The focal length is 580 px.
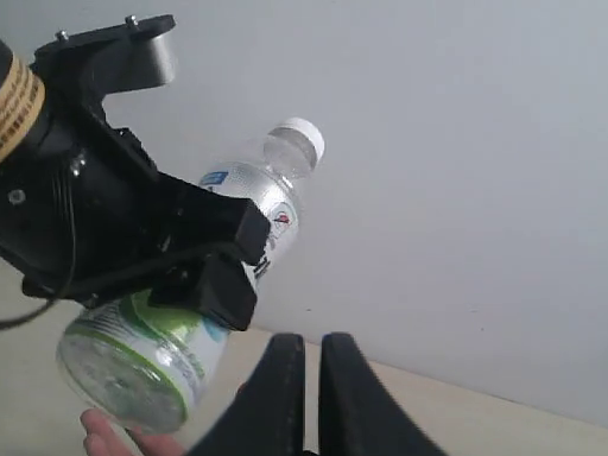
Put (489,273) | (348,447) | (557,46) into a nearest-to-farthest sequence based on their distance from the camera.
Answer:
(348,447) < (557,46) < (489,273)

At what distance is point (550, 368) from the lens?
0.699 metres

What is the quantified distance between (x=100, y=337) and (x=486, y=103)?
509 mm

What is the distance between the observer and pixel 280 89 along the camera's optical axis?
2.232ft

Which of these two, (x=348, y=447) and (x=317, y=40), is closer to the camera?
(x=348, y=447)

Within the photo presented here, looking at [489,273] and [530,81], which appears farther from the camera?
[489,273]

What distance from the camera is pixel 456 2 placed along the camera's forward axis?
1.996ft

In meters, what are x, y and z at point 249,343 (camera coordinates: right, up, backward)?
(-0.067, -0.144, -0.734)

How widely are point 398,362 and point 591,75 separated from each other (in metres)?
0.400

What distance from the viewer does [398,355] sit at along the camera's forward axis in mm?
743

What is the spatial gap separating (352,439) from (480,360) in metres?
0.685

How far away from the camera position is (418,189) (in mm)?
675

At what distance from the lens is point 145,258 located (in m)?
0.258

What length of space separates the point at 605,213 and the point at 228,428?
0.647 meters

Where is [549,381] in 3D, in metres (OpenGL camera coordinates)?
(0.292, -0.183, -0.705)

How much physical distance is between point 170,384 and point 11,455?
1.097 feet

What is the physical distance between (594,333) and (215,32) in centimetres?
55.7

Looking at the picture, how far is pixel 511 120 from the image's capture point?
2.061 feet

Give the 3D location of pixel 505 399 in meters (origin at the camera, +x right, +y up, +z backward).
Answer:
(0.246, -0.210, -0.724)

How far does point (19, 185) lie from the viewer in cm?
22.6

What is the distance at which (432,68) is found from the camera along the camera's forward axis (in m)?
0.633

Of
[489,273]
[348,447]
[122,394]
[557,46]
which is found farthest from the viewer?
[489,273]

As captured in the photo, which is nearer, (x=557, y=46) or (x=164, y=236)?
(x=164, y=236)
